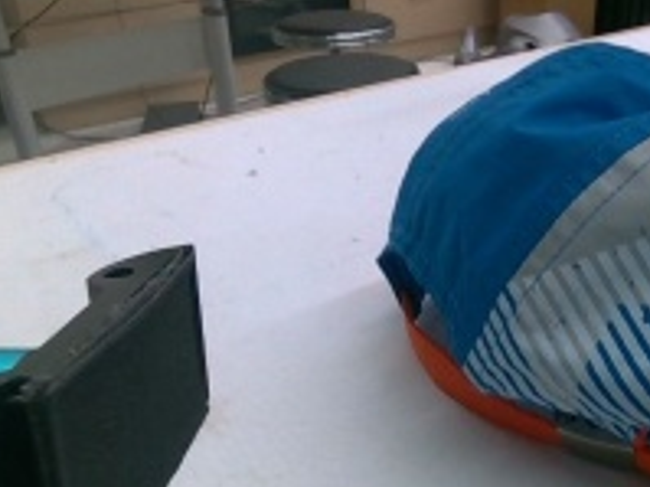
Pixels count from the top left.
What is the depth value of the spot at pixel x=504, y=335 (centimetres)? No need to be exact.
16 cm

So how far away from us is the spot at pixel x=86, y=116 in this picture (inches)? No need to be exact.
100 in

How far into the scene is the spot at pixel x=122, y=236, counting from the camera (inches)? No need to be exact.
13 in

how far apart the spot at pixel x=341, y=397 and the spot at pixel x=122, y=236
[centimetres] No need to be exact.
16 cm

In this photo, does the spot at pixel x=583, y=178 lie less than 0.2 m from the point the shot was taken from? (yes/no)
yes

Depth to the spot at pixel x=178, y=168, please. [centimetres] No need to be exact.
40 cm

